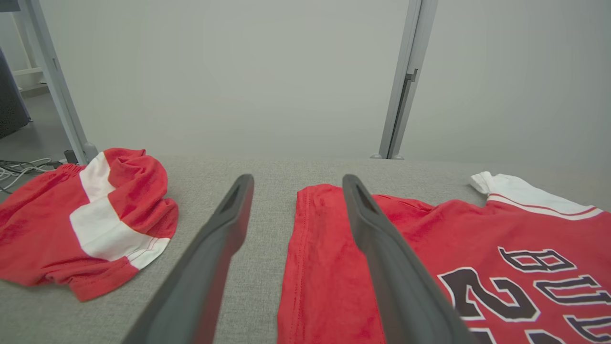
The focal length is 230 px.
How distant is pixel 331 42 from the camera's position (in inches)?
23.85

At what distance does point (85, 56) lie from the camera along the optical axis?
0.626 m

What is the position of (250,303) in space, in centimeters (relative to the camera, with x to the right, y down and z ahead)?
(-4.6, 11.3, 19.1)

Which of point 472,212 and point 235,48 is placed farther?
point 235,48

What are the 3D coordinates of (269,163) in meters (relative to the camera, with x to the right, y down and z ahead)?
(-0.065, -0.005, 0.418)

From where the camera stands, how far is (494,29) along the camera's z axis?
0.577 metres

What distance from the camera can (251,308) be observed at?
0.613 feet

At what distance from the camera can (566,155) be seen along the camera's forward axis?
2.409 feet

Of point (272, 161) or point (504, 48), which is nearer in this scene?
point (272, 161)

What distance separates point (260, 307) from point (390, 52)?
0.651 metres

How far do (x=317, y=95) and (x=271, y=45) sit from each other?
179 millimetres

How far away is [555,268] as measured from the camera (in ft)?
0.723

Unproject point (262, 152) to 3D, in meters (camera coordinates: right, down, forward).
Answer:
(-0.140, -0.045, 0.762)

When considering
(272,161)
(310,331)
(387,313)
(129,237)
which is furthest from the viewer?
(272,161)

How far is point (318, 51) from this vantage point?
24.31 inches

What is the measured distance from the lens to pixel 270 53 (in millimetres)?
621

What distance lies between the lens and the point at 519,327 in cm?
17.4

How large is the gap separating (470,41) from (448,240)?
1.978 ft

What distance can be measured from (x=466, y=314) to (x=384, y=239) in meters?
0.180

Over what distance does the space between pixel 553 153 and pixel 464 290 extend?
878 millimetres

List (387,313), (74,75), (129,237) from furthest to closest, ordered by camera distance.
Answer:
(74,75)
(129,237)
(387,313)

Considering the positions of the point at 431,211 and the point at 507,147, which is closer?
the point at 431,211

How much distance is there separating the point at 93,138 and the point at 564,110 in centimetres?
149.2
